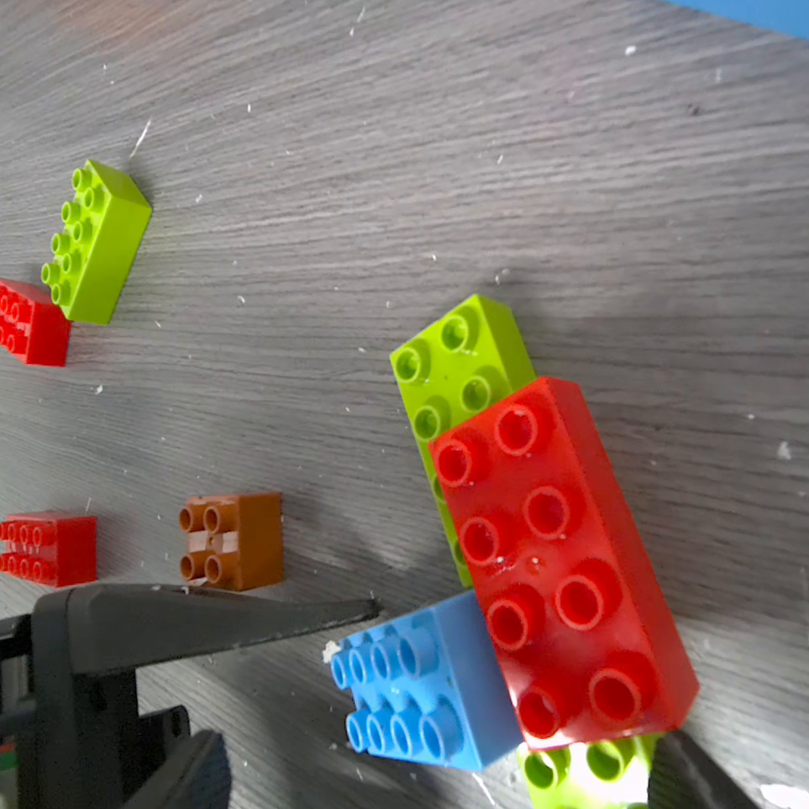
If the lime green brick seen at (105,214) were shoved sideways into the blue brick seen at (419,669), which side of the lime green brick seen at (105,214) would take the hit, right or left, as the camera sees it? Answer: Right
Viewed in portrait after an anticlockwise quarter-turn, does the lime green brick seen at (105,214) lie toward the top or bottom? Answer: Bottom
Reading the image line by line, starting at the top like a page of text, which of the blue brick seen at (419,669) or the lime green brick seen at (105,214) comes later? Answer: The blue brick
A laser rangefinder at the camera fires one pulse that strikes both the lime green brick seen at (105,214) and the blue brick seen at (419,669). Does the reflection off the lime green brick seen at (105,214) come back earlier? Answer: No
